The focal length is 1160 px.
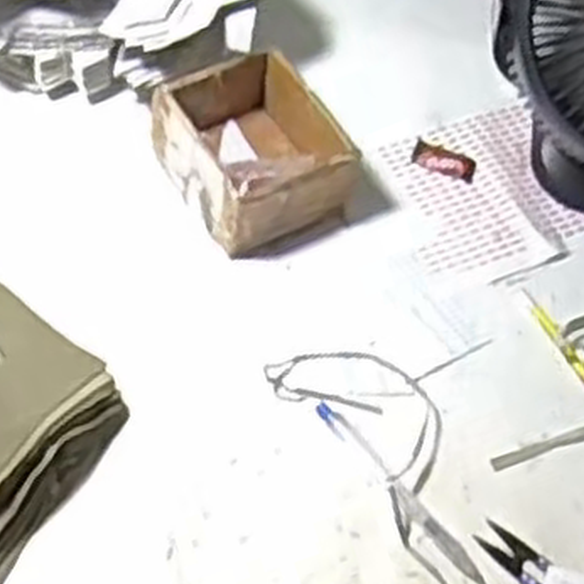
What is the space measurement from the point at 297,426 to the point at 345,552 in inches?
3.53

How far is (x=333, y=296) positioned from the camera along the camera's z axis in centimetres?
81.2

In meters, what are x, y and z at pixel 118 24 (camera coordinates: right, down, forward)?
(-0.128, -0.196, 0.855)

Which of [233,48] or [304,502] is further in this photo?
[233,48]

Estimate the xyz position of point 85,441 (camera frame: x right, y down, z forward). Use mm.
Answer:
(-128, 92, 705)

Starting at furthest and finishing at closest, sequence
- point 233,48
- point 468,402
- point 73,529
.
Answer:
point 233,48
point 468,402
point 73,529

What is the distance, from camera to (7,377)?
0.688 m

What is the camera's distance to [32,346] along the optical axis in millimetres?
712

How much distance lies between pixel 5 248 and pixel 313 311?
0.222 meters

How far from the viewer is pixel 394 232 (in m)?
0.858

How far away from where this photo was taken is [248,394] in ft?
2.456

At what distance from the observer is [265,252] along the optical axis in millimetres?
835

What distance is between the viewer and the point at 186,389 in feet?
2.453

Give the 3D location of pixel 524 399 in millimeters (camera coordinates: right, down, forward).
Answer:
(153, 71, 776)

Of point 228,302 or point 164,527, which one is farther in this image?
point 228,302

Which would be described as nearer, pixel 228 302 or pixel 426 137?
pixel 228 302

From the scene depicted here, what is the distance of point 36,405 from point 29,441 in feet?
0.076

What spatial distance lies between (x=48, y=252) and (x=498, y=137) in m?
0.362

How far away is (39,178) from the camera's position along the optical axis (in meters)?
0.864

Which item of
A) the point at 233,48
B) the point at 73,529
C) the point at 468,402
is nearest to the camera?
the point at 73,529

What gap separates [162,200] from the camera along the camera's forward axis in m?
0.862

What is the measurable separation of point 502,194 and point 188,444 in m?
0.329

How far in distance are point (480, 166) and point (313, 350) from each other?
22.6 centimetres
